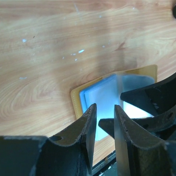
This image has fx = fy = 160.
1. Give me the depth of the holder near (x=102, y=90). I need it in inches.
9.3 in.
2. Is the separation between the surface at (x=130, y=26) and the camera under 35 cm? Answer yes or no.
Yes.
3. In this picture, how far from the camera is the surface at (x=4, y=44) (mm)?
164 mm.
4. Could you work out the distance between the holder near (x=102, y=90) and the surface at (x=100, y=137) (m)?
0.094 m.
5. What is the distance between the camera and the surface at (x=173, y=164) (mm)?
29 mm.
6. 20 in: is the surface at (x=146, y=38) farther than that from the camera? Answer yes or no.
No.
